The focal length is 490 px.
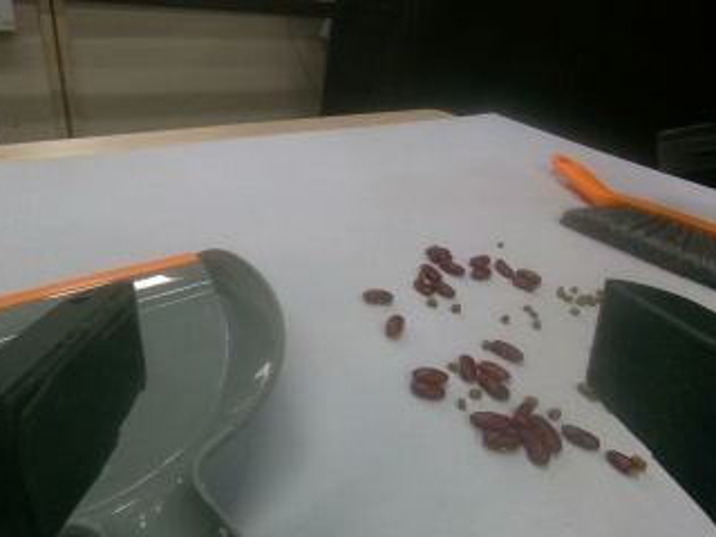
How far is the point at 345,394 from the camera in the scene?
0.681 feet

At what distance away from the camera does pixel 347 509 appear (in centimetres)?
16.4

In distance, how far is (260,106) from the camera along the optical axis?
165.0 centimetres

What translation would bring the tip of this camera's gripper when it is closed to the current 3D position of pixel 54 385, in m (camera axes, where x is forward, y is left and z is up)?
(-0.053, 0.040, -0.008)

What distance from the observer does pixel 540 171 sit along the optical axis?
1.697ft

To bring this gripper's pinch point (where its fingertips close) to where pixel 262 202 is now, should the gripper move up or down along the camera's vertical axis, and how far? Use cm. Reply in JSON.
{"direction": "up", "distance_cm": 5.6}

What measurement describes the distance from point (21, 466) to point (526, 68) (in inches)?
50.19

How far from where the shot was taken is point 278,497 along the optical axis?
16.2 cm

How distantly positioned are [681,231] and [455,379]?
0.278 m

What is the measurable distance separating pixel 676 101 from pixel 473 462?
3.041 ft

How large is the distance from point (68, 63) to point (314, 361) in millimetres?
1392

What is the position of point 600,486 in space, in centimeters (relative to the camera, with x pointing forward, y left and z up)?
(19.2, -9.2, -8.3)

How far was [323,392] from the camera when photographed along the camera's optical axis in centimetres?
20.6

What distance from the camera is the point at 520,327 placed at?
0.273 meters

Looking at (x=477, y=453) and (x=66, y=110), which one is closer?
(x=477, y=453)

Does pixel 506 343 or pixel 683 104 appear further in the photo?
pixel 683 104

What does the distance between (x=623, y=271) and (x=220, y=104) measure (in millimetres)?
1467

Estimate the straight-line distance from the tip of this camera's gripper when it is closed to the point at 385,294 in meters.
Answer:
0.160

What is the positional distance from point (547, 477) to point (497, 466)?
0.061 feet

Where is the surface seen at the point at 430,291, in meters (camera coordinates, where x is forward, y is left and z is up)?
(0.286, -0.041, -0.014)

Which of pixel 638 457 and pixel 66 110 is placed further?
pixel 66 110

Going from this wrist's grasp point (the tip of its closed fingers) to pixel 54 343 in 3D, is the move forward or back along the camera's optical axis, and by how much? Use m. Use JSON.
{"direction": "back", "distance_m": 0.048}

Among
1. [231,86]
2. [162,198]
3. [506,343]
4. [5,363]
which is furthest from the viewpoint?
[231,86]

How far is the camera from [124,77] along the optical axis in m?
1.342

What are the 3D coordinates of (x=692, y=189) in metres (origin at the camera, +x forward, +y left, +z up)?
(0.547, -0.356, 0.085)

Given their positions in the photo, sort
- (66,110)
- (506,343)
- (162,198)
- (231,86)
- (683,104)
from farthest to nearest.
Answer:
1. (231,86)
2. (66,110)
3. (683,104)
4. (162,198)
5. (506,343)

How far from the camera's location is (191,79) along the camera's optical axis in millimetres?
1467
